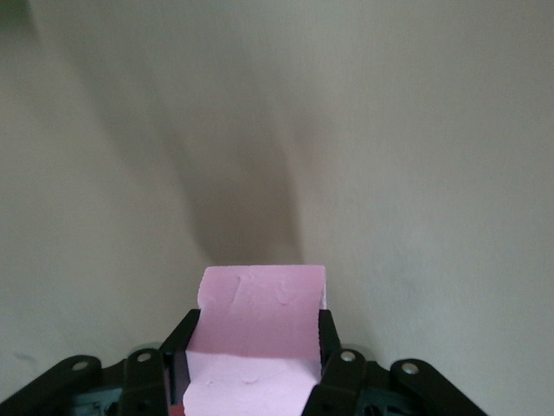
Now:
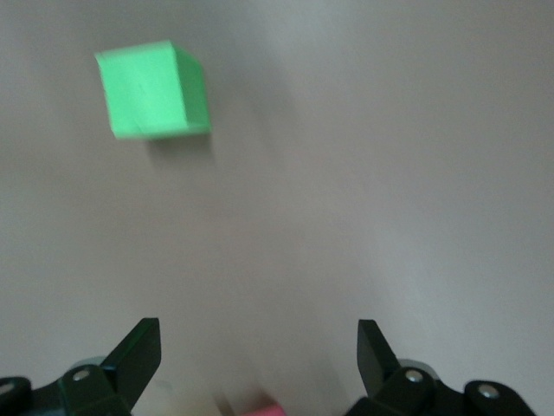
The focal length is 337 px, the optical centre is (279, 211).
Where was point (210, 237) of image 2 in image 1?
[49, 157]
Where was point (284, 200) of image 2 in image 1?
[144, 100]
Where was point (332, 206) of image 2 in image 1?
[215, 111]
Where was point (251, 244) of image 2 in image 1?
[106, 168]
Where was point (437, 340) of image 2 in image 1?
[368, 309]
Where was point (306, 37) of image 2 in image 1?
out of view
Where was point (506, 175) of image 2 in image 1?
[478, 62]
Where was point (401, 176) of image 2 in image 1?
[314, 62]
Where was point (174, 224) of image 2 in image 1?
out of view
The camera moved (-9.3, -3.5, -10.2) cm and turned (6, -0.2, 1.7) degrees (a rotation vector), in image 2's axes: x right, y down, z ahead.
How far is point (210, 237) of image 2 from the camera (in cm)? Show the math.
Same point in image 1: (49, 157)
Lens distortion: small
Corrected for the turn = (49, 157) rotated by (-6, 0.2, -1.7) degrees = (52, 200)
Parallax in x = 52 - 210 = -158 px
Pixels from centre = 52 - 279 = -227 px
Depth = (focal length * move right - pixels from centre * move ahead) / parallax = (337 * (-9.3) - (-227) * (-10.2)) / (-158) = (-3134.1 - 2315.4) / (-158) = -5449.5 / (-158) = 34.5 cm
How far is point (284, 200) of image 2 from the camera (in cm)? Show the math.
Same point in image 1: (144, 100)
Lens distortion: small
Corrected for the turn = (144, 100) rotated by (-6, 0.2, -1.7) degrees = (146, 142)
Parallax in x = 146 - 284 = -138 px
Pixels from centre = 146 - 279 = -133 px
Depth = (focal length * move right - pixels from centre * move ahead) / parallax = (337 * (-9.3) - (-133) * (-10.2)) / (-138) = (-3134.1 - 1356.6) / (-138) = -4490.7 / (-138) = 32.5 cm
